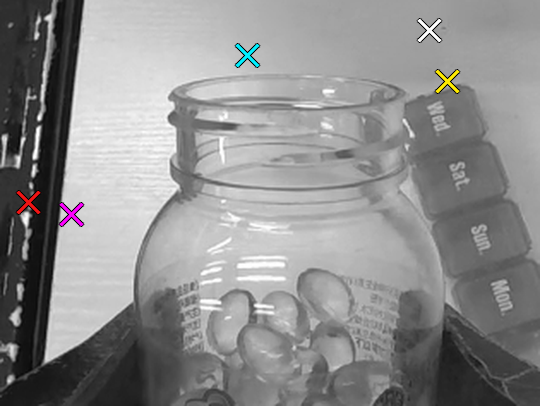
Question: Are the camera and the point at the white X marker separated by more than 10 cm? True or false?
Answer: true

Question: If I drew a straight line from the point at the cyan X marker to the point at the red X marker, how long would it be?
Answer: around 13.5 cm

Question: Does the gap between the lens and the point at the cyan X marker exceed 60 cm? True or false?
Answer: false

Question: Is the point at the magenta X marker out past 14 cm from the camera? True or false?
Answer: true

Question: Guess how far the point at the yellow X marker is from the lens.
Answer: around 33.1 cm

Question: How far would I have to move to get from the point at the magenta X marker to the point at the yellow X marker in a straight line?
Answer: around 20.0 cm

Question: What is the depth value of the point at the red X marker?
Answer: around 34.6 cm

